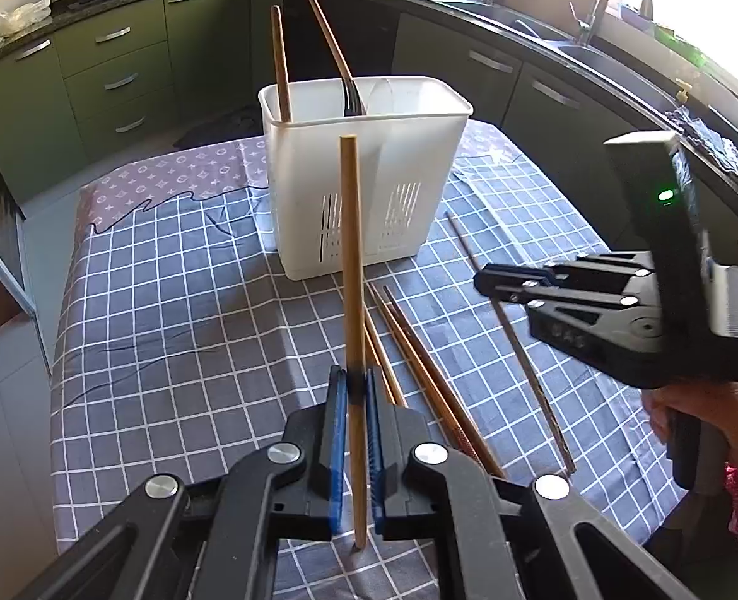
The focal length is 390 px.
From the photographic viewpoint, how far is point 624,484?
0.842 ft

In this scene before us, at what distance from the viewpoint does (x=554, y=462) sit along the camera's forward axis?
268mm

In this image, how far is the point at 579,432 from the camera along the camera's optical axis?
0.934ft

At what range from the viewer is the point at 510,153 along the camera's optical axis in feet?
1.709

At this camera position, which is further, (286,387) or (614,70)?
(614,70)

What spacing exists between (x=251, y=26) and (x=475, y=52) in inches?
46.33

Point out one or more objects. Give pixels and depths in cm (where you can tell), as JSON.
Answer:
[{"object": "holder", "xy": [367, 186]}, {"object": "checked tablecloth", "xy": [181, 325], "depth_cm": 29.8}, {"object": "sink", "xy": [578, 41], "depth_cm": 88.4}, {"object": "darker chopstick", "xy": [521, 350], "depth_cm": 32.6}, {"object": "pale wooden chopstick", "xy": [351, 262], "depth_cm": 12.0}]

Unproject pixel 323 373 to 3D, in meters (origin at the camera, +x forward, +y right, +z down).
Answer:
(0.292, -0.035, 0.056)

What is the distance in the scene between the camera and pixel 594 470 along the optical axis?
264mm

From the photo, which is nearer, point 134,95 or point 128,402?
point 128,402

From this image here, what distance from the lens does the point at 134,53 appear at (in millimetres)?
1127

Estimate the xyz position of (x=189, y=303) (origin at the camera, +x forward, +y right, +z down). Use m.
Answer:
(0.311, -0.155, 0.004)

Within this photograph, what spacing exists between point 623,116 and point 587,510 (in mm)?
871

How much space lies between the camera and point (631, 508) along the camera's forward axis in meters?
0.243

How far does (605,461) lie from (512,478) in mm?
96

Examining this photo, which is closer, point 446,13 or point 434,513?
point 434,513

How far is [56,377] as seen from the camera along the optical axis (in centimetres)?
25.7

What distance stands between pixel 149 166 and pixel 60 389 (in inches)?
11.69
